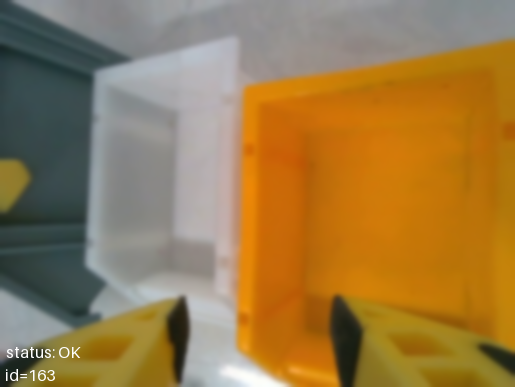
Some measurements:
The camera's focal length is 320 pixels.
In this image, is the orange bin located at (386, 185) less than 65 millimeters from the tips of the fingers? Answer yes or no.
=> No
